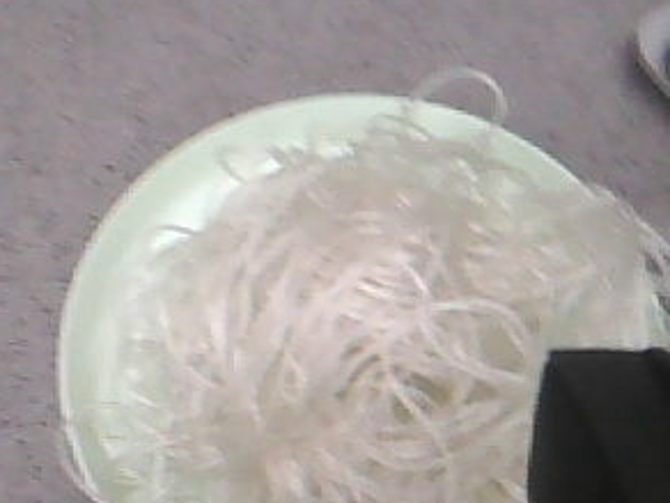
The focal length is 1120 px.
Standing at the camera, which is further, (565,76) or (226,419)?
(565,76)

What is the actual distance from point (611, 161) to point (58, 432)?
8.39 inches

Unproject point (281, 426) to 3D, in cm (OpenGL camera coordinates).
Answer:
(-1.5, -4.6, -30.3)

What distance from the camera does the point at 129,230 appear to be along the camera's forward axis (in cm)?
37.7

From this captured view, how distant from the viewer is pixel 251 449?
12.04 inches

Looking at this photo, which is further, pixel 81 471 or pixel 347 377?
pixel 81 471

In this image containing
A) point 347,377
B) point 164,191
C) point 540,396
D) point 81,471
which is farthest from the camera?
point 164,191

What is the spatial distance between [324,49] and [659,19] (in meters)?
0.12

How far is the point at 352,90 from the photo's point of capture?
0.43 meters

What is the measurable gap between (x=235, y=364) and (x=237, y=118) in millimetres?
116

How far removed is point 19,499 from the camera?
0.35 meters

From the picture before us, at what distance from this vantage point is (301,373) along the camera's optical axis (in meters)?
0.30

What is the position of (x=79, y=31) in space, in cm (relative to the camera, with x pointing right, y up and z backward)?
(-10.3, 8.9, -44.2)

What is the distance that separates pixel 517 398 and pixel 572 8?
0.639ft

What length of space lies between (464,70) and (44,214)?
0.17 m

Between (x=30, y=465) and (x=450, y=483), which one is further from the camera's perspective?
(x=30, y=465)

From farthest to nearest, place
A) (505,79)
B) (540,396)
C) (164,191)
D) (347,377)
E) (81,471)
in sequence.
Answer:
(505,79) > (164,191) > (81,471) > (347,377) > (540,396)

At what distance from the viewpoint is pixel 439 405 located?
30.5 cm

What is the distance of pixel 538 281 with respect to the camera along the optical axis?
0.35m

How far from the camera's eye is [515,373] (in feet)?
1.04

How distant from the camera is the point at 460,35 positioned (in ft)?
1.45

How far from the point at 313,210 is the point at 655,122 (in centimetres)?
16.8

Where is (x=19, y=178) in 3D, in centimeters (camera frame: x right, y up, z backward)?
(-11.6, 2.7, -40.7)
